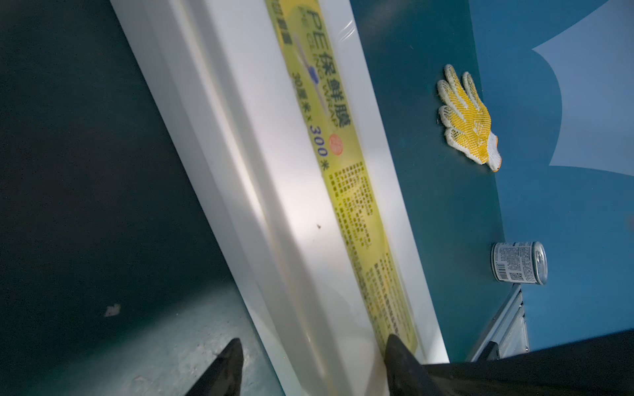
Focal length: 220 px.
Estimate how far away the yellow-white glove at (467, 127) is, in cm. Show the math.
True size ≈ 16.5 cm
Opposite edges: (446, 65), (480, 163)
Size in pixels = √((480 − 446)² + (163 − 65)²) = 104 px
Depth = focal length × true size ÷ size in pixels = 220 × 16.5 ÷ 104 = 34.9 cm
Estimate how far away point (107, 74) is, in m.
0.121
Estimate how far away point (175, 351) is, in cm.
13.1
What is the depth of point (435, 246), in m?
0.301
